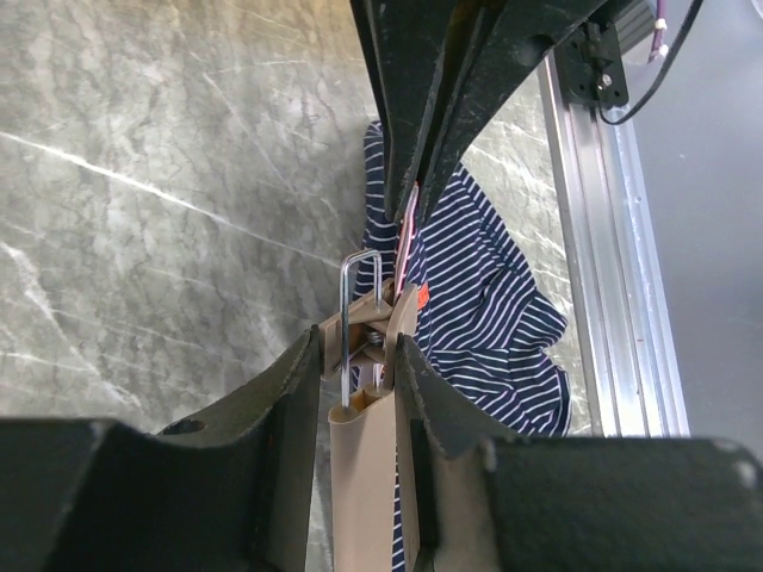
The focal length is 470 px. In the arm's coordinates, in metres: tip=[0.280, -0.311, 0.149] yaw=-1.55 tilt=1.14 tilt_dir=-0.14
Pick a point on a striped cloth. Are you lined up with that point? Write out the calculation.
Striped cloth: pixel (485, 328)
Going straight down, the gripper lands at: (355, 346)
Offset right in the image: about 0.126 m
Offset up in the image: about 0.030 m
Image right, in the arm's axes = (cos(yaw), sin(yaw)) = (cos(-1.55), sin(-1.55)) = (0.021, -1.000)
Image up, in the arm's axes = (-sin(yaw), cos(yaw)) = (1.000, 0.021)
Move = offset right * image right + offset up * image up = 0.126 * (0.021, -1.000) + 0.030 * (1.000, 0.021) = (0.033, -0.125) m
Goal = tip + move = (0.280, -0.311) + (0.033, -0.125) = (0.313, -0.436) m
Distance to move = sqrt(0.033^2 + (-0.125)^2) = 0.129 m
Lined up (within 0.02 m)? 0.129 >= 0.02, so no
